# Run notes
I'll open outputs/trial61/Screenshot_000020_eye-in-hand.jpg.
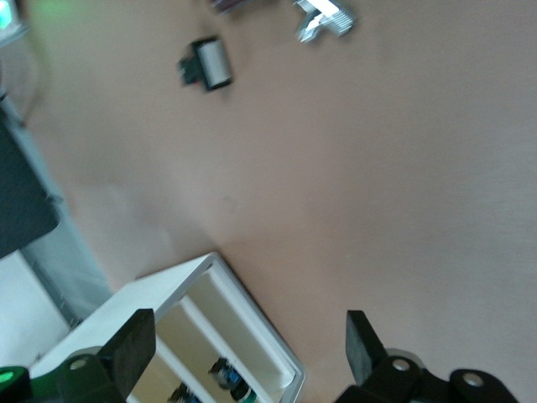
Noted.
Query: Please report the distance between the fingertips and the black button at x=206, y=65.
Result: 26.5cm
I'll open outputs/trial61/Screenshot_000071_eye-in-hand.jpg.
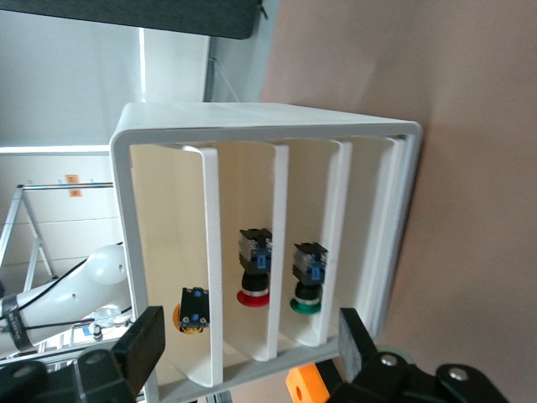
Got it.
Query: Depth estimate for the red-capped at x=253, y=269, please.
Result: 33.0cm
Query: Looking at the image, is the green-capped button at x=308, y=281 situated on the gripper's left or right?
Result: right
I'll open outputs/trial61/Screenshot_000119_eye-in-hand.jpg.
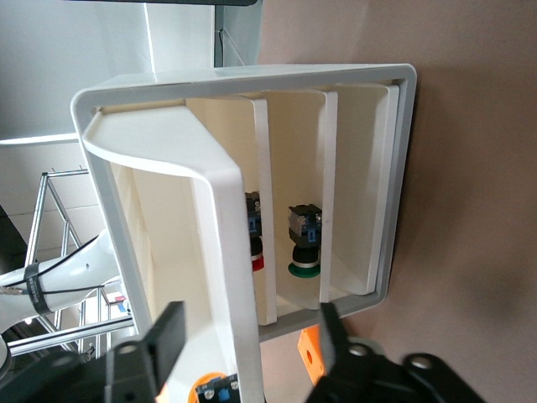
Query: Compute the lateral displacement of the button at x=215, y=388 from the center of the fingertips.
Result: 2.4cm left
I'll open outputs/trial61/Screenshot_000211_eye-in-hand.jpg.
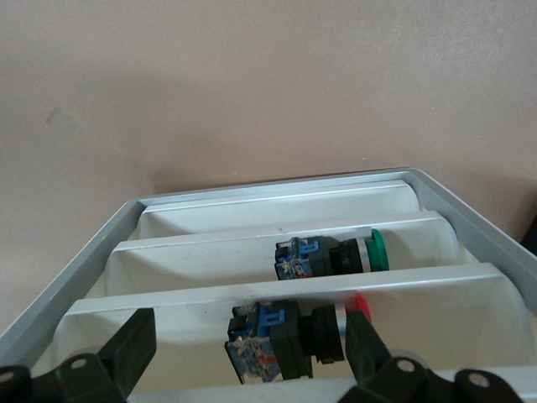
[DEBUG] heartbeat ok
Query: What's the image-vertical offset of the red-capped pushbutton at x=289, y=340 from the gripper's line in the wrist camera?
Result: 0.6cm down
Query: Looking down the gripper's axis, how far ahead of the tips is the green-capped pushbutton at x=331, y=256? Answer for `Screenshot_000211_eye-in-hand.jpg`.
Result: 6.6cm
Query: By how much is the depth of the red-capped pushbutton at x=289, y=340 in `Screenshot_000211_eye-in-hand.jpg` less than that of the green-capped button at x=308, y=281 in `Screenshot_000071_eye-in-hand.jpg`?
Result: 19.8cm
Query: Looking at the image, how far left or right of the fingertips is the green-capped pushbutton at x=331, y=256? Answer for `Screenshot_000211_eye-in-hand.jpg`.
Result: 5.3cm right
